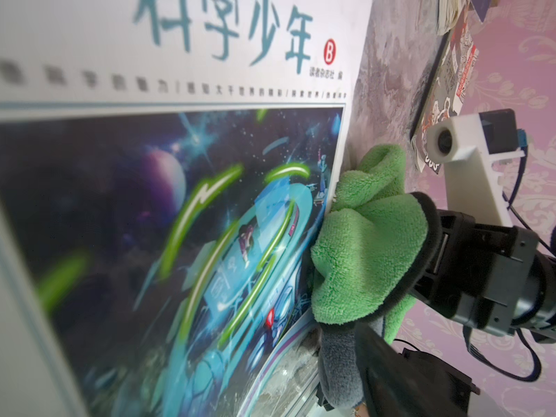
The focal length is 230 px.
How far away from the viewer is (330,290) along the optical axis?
0.165 meters

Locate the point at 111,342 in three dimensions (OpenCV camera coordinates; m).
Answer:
(-0.059, 0.045, 0.079)

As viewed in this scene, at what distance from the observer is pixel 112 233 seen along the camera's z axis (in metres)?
0.069

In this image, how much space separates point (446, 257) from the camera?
18.2 centimetres

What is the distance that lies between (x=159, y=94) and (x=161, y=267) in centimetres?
5.7

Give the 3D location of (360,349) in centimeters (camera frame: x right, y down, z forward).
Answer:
(3.2, 5.1, 9.4)

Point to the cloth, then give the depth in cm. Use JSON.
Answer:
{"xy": [368, 253], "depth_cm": 16.4}

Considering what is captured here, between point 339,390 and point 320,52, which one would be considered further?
point 339,390

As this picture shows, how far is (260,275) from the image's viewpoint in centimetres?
13.9

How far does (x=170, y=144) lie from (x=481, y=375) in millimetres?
811

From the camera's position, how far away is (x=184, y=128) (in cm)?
7.6

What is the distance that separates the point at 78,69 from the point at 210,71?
1.44 inches

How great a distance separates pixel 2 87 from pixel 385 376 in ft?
0.402

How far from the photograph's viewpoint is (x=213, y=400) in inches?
5.47

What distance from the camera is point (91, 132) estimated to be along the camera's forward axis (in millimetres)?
58

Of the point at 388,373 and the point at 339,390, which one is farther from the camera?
the point at 339,390

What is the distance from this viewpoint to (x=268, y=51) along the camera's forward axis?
0.301ft

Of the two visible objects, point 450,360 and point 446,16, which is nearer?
point 446,16
